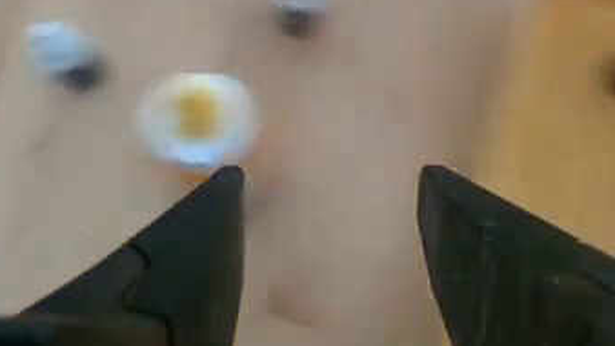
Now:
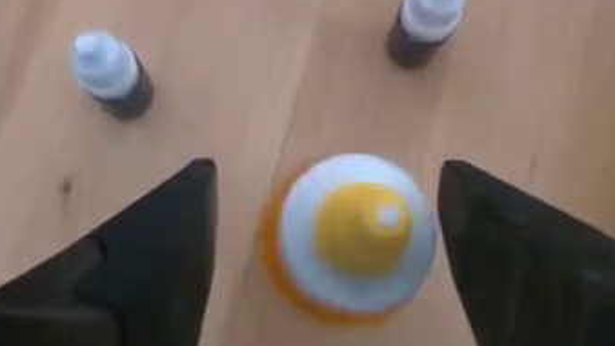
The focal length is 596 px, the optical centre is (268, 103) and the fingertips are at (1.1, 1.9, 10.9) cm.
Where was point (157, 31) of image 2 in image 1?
[110, 21]
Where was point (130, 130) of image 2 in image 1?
[87, 98]
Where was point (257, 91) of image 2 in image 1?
[185, 62]
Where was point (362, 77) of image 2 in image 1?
[265, 44]
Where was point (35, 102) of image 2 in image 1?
[14, 84]
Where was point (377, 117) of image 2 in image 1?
[276, 75]
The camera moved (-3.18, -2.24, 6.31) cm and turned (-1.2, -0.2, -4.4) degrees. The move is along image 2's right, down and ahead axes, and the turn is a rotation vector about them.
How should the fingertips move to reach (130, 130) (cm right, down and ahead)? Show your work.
Same point in image 1: (87, 98)
Lens distortion: small
Corrected for the turn = (87, 98) rotated by (1.2, 0.2, 4.4) degrees = (91, 72)
Parallax in y = 72 − 130 = -58 px
Pixels from centre = 72 − 103 = -31 px
Depth = (focal length × move down − pixels from centre × move ahead) / parallax = (596 × (-2.24) − (-31) × 6.31) / (-58) = (-1335.04 − (-195.61)) / (-58) = -1139.43 / (-58) = 19.6 cm
Right of the camera = (x − centre x) × depth / focal length = (130 − 268) × 19.6 / 596 = -4.5 cm
Down from the camera = (y − centre y) × depth / focal length = (130 − 103) × 19.6 / 596 = 0.9 cm
Offset = (right, down, depth) − fingertips = (-4.5, 0.9, 19.6) − (1.1, 1.9, 10.9) = (-5.6, -1.0, 8.7) cm
Between the fingers? no
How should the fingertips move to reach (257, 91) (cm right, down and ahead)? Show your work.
Same point in image 1: (185, 62)
Lens distortion: small
Corrected for the turn = (185, 62) rotated by (1.2, 0.2, 4.4) degrees = (191, 43)
Parallax in x = 191 − 257 = -66 px
Pixels from centre = 191 − 268 = -77 px
Depth = (focal length × move right − pixels from centre × move ahead) / parallax = (596 × (-3.18) − (-77) × 6.31) / (-66) = (-1895.28 − (-485.87)) / (-66) = -1409.41 / (-66) = 21.4 cm
Right of the camera = (x − centre x) × depth / focal length = (257 − 268) × 21.4 / 596 = -0.4 cm
Down from the camera = (y − centre y) × depth / focal length = (91 − 103) × 21.4 / 596 = -0.4 cm
Offset = (right, down, depth) − fingertips = (-0.4, -0.4, 21.4) − (1.1, 1.9, 10.9) = (-1.5, -2.3, 10.5) cm
Between the fingers? no
